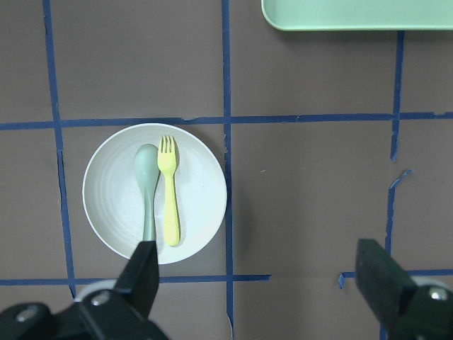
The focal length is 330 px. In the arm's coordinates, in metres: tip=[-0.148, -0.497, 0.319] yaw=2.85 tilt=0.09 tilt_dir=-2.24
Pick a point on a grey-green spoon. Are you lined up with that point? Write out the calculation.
Grey-green spoon: pixel (146, 188)
Spot straight below the gripper: (238, 168)
Error right in the picture ~ -0.129 m
Error up in the picture ~ -0.024 m
Picture right, in the arm's axes = (cos(yaw), sin(yaw)) = (cos(2.85), sin(2.85)) = (-0.958, 0.287)
Picture up, in the arm's axes = (-sin(yaw), cos(yaw)) = (-0.287, -0.958)
Move = error right * picture right + error up * picture up = -0.129 * (-0.958, 0.287) + (-0.024) * (-0.287, -0.958) = (0.130, -0.014) m
Target = tip + move = (-0.148, -0.497) + (0.130, -0.014) = (-0.018, -0.511) m
Distance to move = sqrt(0.130**2 + (-0.014)**2) = 0.131 m
Lined up (within 0.02 m)? 0.131 >= 0.02, so no
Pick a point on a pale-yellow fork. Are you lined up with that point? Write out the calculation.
Pale-yellow fork: pixel (168, 193)
Spot straight below the gripper: (238, 168)
Error right in the picture ~ -0.099 m
Error up in the picture ~ -0.031 m
Picture right, in the arm's axes = (cos(yaw), sin(yaw)) = (cos(2.85), sin(2.85)) = (-0.958, 0.287)
Picture up, in the arm's axes = (-sin(yaw), cos(yaw)) = (-0.287, -0.958)
Move = error right * picture right + error up * picture up = -0.099 * (-0.958, 0.287) + (-0.031) * (-0.287, -0.958) = (0.104, 0.001) m
Target = tip + move = (-0.148, -0.497) + (0.104, 0.001) = (-0.044, -0.496) m
Distance to move = sqrt(0.104**2 + 0.001**2) = 0.104 m
Lined up (within 0.02 m)? 0.104 >= 0.02, so no
